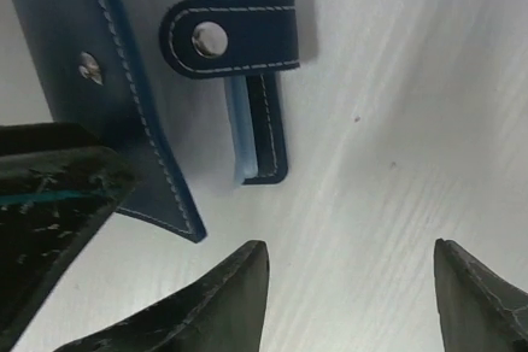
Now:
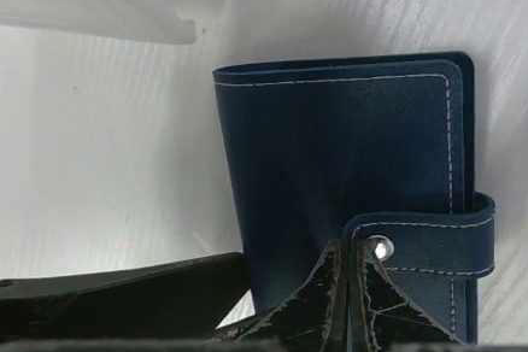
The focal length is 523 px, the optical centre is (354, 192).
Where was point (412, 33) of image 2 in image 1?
out of view
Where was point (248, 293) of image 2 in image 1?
hidden
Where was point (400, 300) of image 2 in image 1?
on the gripper
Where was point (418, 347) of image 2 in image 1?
on the gripper
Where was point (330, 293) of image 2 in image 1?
on the gripper
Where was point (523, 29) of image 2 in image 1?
out of view
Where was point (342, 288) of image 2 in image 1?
on the gripper
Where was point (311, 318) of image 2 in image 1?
on the gripper
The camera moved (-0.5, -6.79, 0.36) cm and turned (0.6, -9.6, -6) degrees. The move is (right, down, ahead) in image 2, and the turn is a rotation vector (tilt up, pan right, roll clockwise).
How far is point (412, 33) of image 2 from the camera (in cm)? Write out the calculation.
In image 1: out of view, so can't triangulate
Depth: about 14.8 cm
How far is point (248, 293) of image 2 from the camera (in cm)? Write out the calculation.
In image 1: hidden, so can't triangulate
Depth: about 19.2 cm
